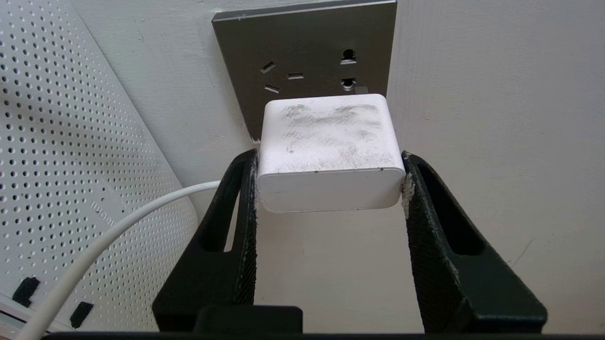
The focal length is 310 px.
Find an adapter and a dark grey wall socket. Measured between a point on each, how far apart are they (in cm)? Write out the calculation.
Adapter: at (329, 141), depth ≈ 12.4 cm
Dark grey wall socket: at (306, 47), depth ≈ 14.1 cm
Gap across the image ≈ 4.5 cm
Depth gap = 14.1 - 12.4 = 1.7 cm
Distance = √(gap across the image² + depth gap²) = √(4.5² + 1.7²) = 4.8 cm
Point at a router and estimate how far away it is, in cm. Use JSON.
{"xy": [57, 165], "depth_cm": 13.7}
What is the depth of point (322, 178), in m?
0.12
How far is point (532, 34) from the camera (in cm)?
14.2
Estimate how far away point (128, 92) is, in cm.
17.0
